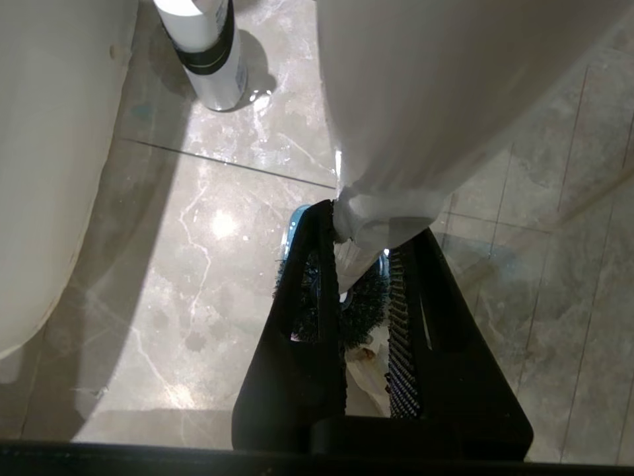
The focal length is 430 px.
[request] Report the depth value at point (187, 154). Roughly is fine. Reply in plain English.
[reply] Point (187, 154) is at a depth of 0.54 m.
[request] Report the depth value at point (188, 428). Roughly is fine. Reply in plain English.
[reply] Point (188, 428) is at a depth of 0.55 m.
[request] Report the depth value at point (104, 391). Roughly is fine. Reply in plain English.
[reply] Point (104, 391) is at a depth of 0.53 m.
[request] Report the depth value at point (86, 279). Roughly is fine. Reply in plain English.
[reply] Point (86, 279) is at a depth of 0.53 m.
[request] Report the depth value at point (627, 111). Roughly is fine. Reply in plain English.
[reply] Point (627, 111) is at a depth of 0.60 m.
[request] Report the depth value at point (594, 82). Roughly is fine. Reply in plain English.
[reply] Point (594, 82) is at a depth of 0.59 m.
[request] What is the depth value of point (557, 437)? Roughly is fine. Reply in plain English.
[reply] Point (557, 437) is at a depth of 0.58 m.
